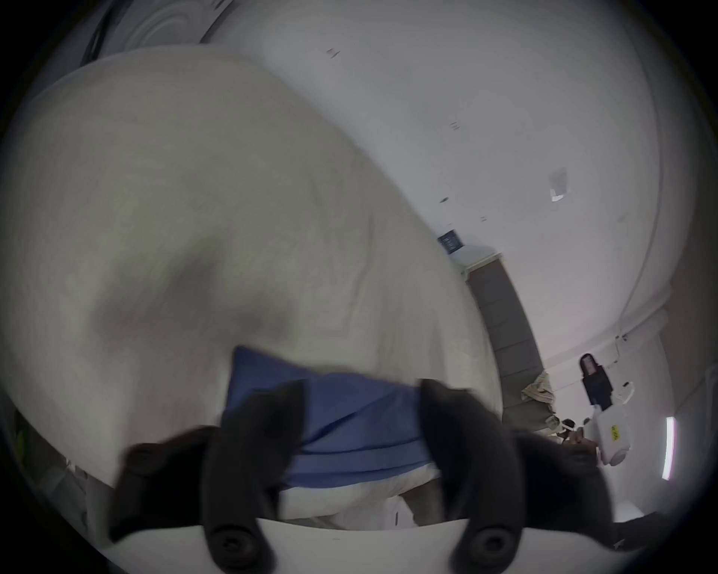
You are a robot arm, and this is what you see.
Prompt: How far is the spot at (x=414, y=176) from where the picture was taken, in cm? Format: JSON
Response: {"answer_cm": 104.2}

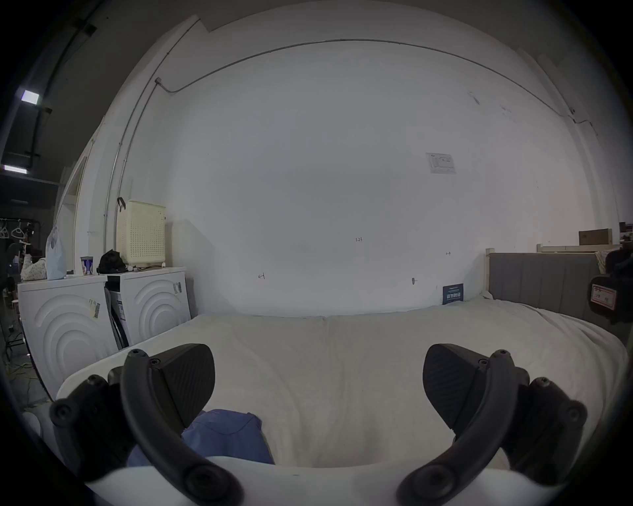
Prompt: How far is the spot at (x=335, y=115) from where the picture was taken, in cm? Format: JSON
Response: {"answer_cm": 114.3}

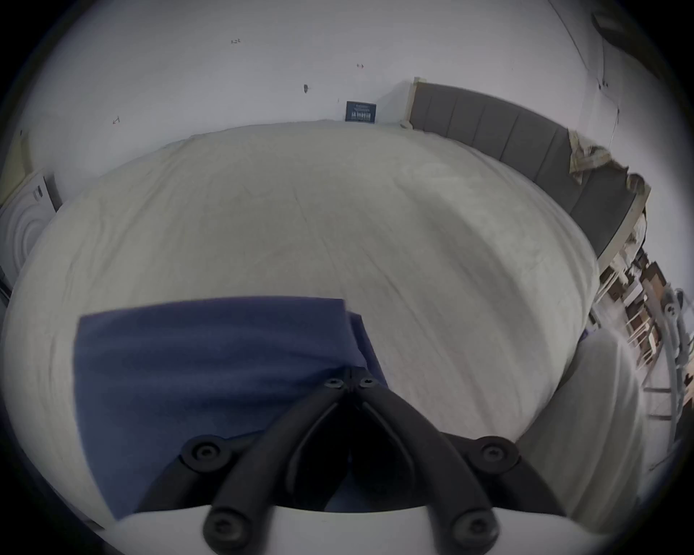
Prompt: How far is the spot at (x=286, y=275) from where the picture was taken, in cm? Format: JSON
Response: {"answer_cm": 17.4}

